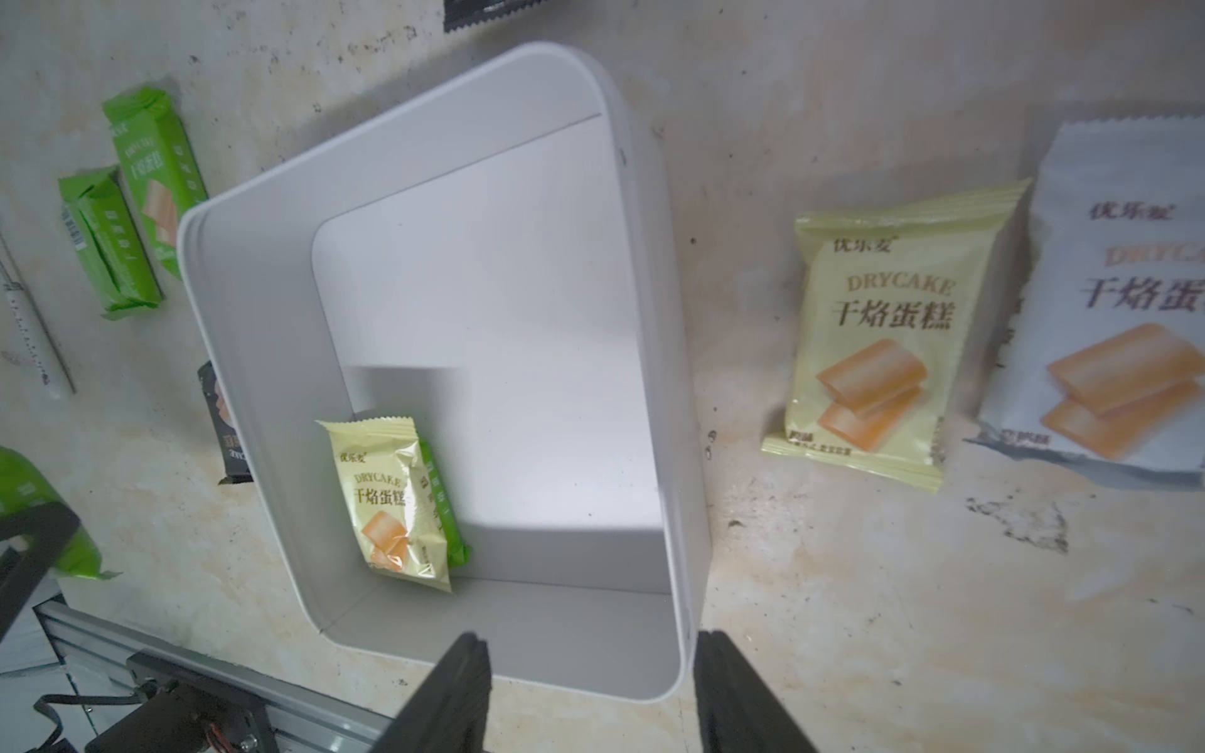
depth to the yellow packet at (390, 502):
19 centimeters.
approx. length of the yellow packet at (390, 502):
8 centimeters.
